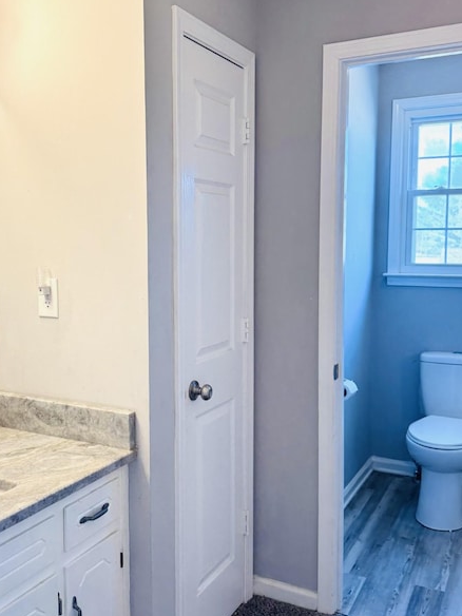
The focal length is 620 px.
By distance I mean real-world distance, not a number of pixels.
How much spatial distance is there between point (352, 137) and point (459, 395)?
1514 mm

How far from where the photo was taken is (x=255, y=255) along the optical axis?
7.85 feet

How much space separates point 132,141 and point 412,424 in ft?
7.80

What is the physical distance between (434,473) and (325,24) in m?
2.16

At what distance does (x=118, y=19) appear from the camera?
5.50ft

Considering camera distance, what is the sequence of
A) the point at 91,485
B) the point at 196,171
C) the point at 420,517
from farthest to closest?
the point at 420,517
the point at 196,171
the point at 91,485

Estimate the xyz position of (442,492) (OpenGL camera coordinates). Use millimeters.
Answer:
(1041, -907, -3159)

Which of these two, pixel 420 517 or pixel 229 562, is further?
pixel 420 517

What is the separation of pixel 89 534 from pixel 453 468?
2.05 metres

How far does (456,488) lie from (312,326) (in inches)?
55.9

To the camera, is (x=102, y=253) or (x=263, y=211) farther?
(x=263, y=211)

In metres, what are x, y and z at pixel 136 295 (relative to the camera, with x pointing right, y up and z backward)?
(-0.27, 0.03, -1.74)

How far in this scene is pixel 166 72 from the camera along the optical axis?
1.75 metres

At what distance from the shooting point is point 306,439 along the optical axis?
7.82 ft

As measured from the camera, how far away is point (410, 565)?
9.18 ft

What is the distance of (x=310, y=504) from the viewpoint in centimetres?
240

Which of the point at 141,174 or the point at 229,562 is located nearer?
the point at 141,174

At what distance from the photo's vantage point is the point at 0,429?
1.96m

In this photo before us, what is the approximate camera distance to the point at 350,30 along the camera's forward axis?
2.17 metres

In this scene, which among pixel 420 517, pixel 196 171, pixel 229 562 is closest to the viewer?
pixel 196 171

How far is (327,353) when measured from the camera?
2309 mm

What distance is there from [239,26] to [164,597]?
191 cm

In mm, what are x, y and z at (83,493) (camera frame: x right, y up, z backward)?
(-384, -481, -1608)
